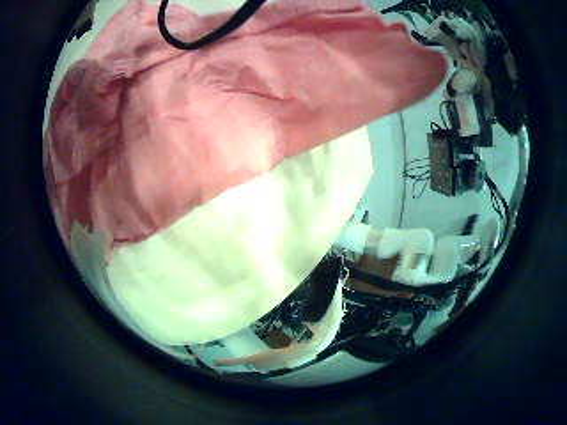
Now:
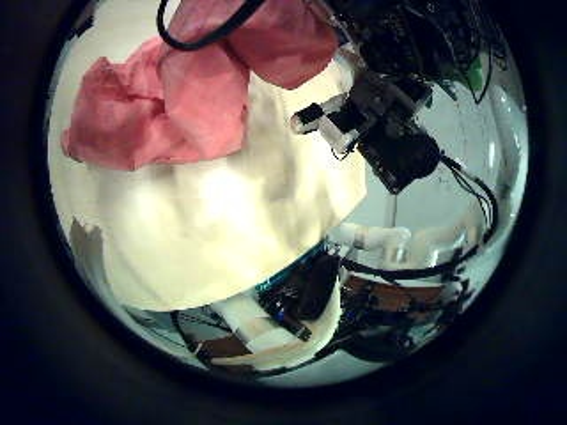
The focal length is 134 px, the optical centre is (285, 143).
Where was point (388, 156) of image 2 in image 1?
moved
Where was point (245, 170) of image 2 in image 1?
[155, 245]
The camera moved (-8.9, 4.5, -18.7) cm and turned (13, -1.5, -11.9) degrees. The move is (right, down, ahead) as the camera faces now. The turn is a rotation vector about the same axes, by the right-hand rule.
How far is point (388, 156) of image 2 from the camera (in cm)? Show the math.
Match in image 1: it moved, so can't triangulate
Estimated depth ~ 9.2 cm
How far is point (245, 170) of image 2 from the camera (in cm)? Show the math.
Match in image 1: (155, 245)
Lens distortion: too large to triangulate
Estimated depth ~ 24.7 cm
